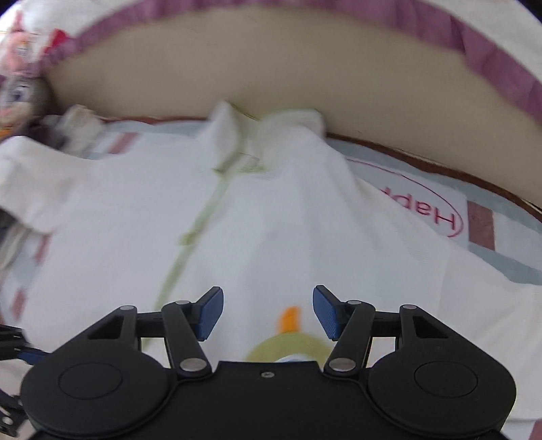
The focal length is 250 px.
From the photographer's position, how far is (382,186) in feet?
0.940

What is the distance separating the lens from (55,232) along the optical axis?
13.01 inches

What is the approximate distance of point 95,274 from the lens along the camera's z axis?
276 mm

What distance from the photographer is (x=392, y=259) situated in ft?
0.746

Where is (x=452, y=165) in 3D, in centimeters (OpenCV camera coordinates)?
(24.7, -9.3, 26.2)

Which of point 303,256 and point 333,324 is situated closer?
point 333,324

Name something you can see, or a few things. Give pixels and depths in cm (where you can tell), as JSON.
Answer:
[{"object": "beige headboard", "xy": [271, 68], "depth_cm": 26.6}, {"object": "plush toy", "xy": [17, 88]}, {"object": "shirt", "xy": [271, 217], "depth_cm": 27.2}, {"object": "bed cover", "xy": [481, 230], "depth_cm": 23.2}]

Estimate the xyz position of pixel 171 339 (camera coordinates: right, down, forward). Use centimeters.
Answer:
(-2.9, 3.1, 6.8)

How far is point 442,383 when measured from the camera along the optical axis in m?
0.042

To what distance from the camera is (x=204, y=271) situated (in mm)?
255

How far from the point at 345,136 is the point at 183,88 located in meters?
0.264

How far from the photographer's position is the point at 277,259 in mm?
249

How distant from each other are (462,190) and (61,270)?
1.942 ft

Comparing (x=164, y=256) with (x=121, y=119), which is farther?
(x=121, y=119)

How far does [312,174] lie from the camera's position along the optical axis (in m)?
0.278

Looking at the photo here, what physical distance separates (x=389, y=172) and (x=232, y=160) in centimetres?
20.9

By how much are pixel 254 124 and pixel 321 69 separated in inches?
5.34

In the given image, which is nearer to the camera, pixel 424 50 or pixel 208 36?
pixel 424 50
